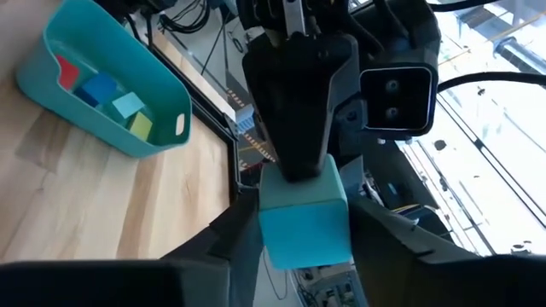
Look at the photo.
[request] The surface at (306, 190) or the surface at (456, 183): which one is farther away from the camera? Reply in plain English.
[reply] Between the surface at (306, 190) and the surface at (456, 183), the one lying at greater depth is the surface at (456, 183).
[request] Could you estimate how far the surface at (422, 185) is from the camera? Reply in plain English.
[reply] In camera coordinates, the surface at (422, 185) has a depth of 312.8cm.
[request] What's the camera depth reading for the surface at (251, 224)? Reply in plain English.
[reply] The surface at (251, 224) is at a depth of 8.4cm.
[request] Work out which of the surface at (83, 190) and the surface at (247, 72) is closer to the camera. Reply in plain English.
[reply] When the surface at (83, 190) and the surface at (247, 72) are compared by distance to the camera, the closer is the surface at (247, 72).
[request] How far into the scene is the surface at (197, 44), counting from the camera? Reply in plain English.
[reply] The range from the camera to the surface at (197, 44) is 297.0cm.
